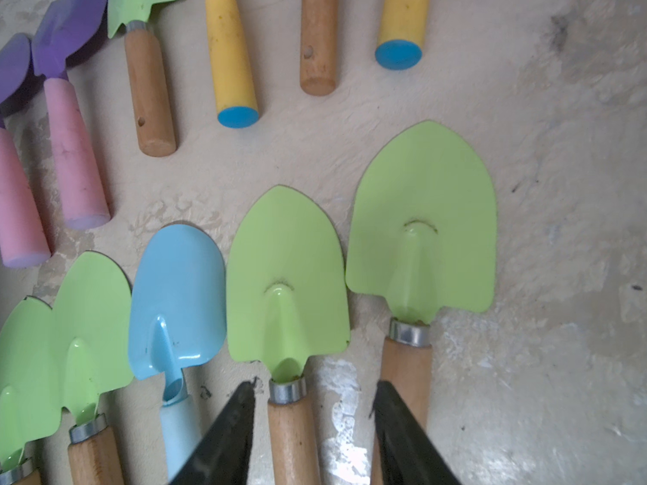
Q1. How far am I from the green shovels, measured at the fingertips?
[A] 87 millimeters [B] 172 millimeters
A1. [A]

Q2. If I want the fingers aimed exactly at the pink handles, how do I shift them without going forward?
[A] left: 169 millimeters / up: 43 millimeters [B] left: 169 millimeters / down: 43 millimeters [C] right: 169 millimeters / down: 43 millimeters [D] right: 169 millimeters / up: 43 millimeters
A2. [A]

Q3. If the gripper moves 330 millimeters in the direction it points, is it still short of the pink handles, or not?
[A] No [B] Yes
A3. [A]

